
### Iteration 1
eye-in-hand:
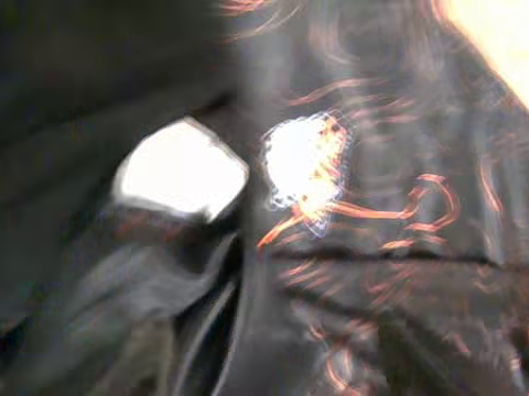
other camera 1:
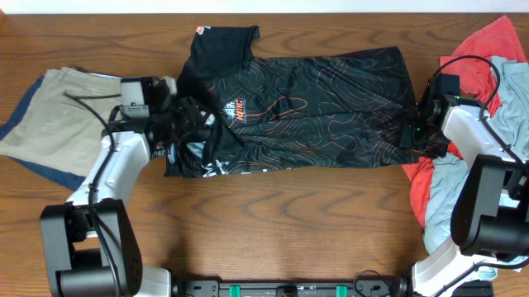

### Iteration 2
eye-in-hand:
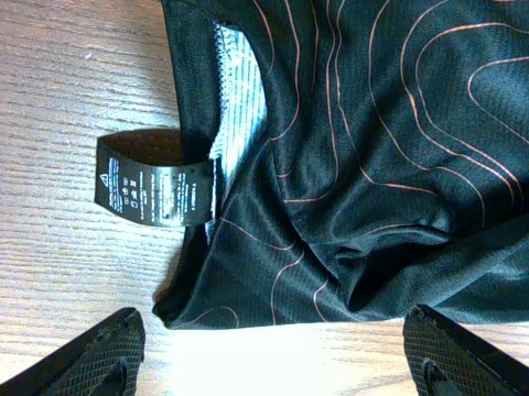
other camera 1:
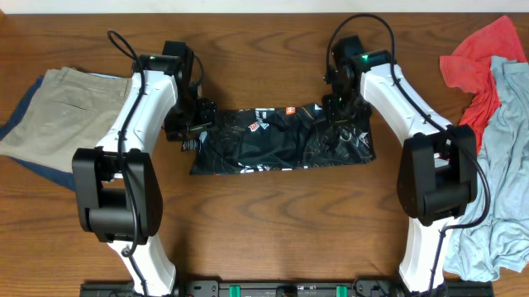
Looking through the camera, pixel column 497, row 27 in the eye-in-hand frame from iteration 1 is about 0.35 meters away.
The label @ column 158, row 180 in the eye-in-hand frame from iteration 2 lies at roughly 0.13 meters from the camera.
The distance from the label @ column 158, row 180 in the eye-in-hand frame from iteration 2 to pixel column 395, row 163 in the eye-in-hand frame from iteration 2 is 0.09 meters.
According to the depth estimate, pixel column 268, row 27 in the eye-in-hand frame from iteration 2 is 0.12 meters from the camera.
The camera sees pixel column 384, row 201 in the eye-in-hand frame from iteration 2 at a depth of 0.15 meters.
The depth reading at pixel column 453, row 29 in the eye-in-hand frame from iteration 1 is 0.30 meters.
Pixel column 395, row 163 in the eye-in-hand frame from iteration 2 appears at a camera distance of 0.14 meters.
